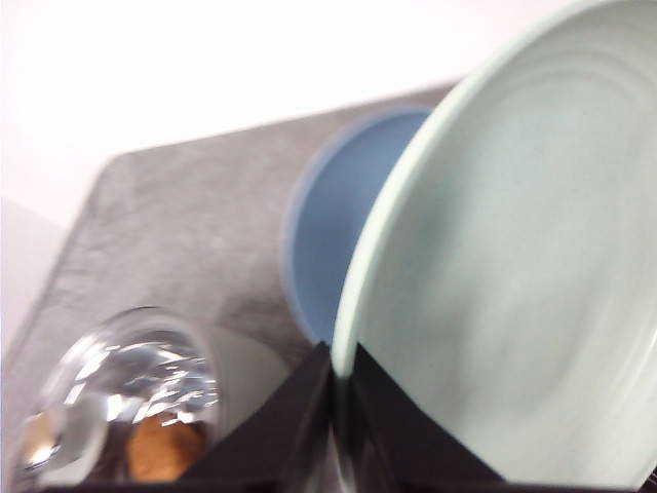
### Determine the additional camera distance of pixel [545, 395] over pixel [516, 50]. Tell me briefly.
Close to 8 cm.

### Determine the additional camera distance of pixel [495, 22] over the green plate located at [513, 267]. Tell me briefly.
Close to 30 cm.

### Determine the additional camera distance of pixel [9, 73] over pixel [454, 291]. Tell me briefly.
Close to 64 cm.

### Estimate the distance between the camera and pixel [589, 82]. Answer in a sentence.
The camera is 14 cm from pixel [589, 82].

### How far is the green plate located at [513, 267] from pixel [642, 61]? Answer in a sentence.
That's roughly 7 cm.

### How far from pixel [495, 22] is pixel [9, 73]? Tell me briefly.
79 cm

